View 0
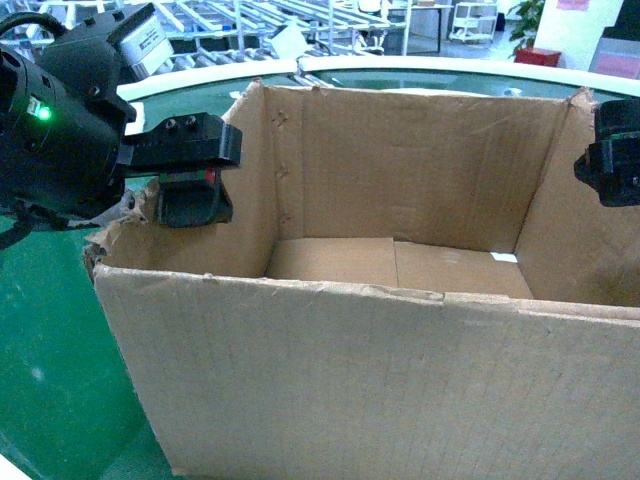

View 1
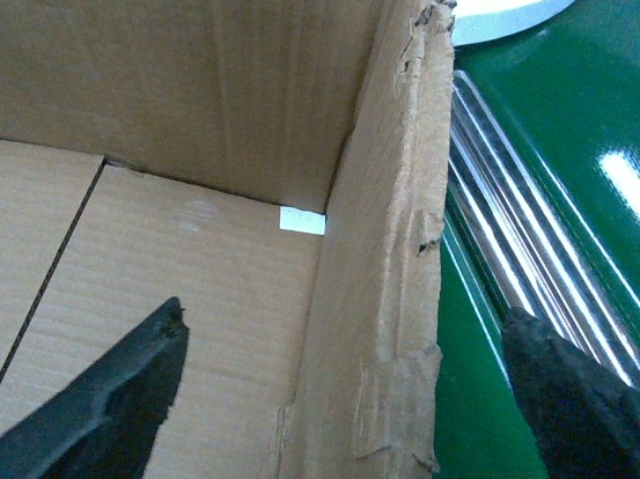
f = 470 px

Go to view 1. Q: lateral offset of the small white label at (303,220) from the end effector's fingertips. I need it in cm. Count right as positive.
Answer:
-0.9
